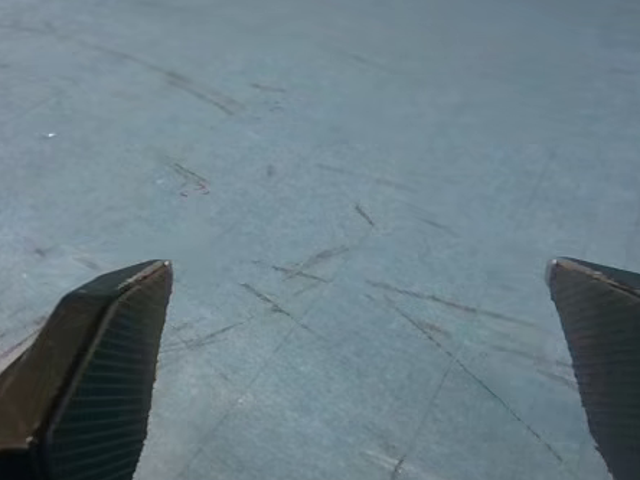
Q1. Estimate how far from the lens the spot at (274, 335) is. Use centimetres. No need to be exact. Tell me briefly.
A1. The spot at (274, 335) appears at a camera distance of 15 cm.

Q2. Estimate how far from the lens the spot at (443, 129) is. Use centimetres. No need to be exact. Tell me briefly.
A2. The spot at (443, 129) appears at a camera distance of 23 cm.

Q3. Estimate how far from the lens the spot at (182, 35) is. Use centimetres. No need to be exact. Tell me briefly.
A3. The spot at (182, 35) appears at a camera distance of 28 cm.

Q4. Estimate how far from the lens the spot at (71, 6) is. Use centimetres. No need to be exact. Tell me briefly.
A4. The spot at (71, 6) appears at a camera distance of 29 cm.

